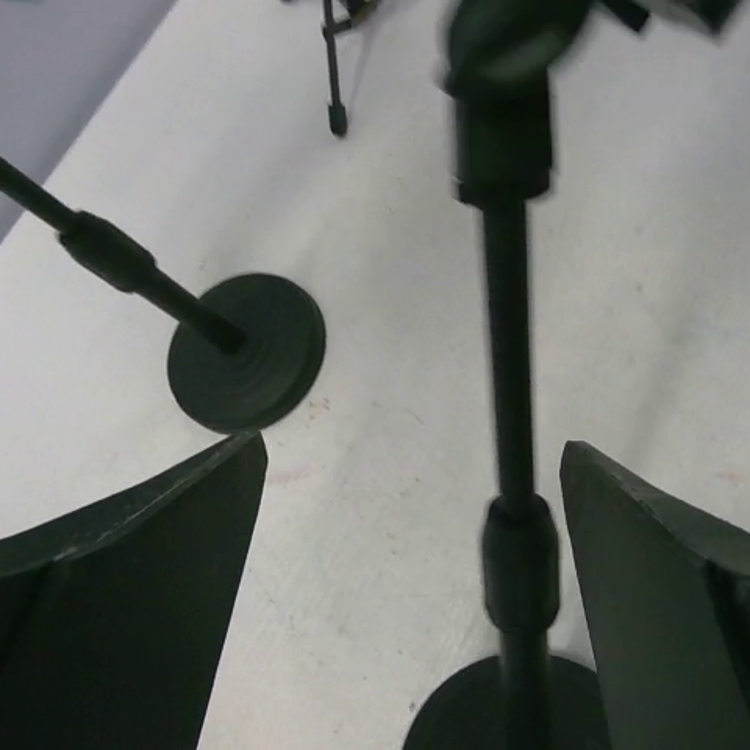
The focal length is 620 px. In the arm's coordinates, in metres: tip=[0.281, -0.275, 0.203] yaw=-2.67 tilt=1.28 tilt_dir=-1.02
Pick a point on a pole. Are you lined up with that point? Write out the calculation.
Pole: pixel (508, 313)
Going straight down, the gripper lands at: (517, 546)
Error right in the image ~ 0.027 m
Error up in the image ~ 0.025 m
Image right, in the arm's axes = (cos(yaw), sin(yaw)) = (cos(-2.67), sin(-2.67)) = (-0.891, -0.454)
Image up, in the arm's axes = (-sin(yaw), cos(yaw)) = (0.454, -0.891)
Move = error right * image right + error up * image up = 0.027 * (-0.891, -0.454) + 0.025 * (0.454, -0.891) = (-0.013, -0.035) m
Goal = tip + move = (0.281, -0.275) + (-0.013, -0.035) = (0.268, -0.310) m
Distance to move = sqrt((-0.013)**2 + (-0.035)**2) = 0.037 m
Lined up (within 0.02 m)? 0.037 >= 0.02, so no
